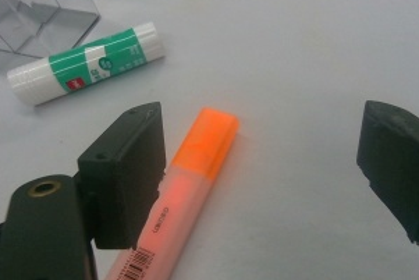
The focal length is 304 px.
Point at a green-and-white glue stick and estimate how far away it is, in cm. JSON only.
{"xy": [85, 61], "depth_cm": 19.3}
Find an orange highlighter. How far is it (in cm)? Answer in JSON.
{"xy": [178, 193], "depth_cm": 14.7}
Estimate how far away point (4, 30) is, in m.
0.21
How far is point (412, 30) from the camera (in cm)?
22.6
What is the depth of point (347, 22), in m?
0.23
